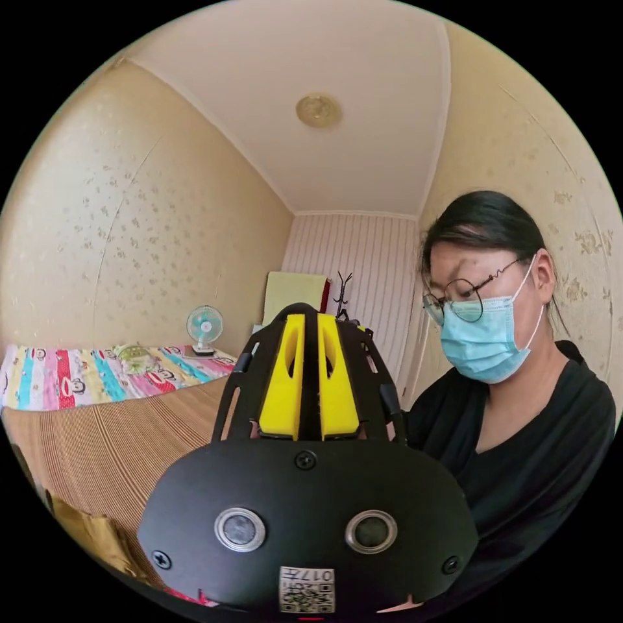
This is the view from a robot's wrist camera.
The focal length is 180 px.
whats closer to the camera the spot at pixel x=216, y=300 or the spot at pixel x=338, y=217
The spot at pixel x=216, y=300, it seems.
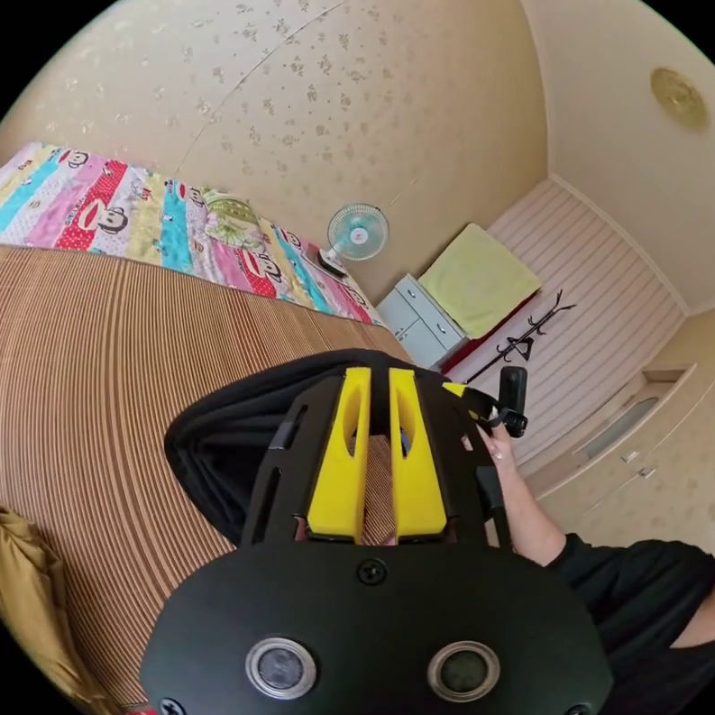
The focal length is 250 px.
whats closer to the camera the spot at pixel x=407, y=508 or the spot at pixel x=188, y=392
The spot at pixel x=407, y=508, it seems.
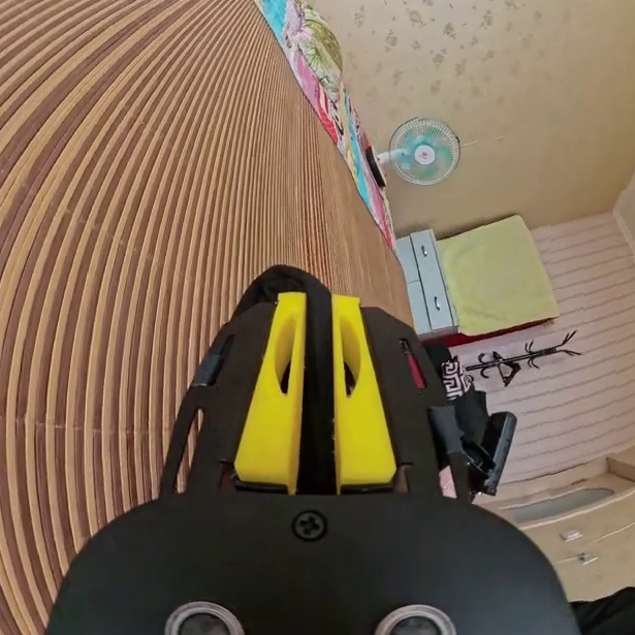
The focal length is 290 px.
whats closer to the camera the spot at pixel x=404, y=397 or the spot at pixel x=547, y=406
The spot at pixel x=404, y=397, it seems.
